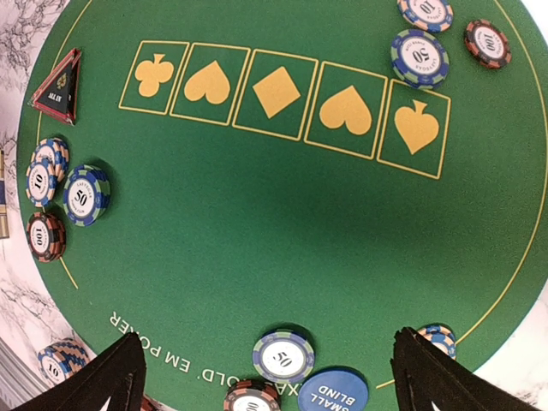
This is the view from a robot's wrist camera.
Right now, the blue button is 4.5 inches from the gripper tips.
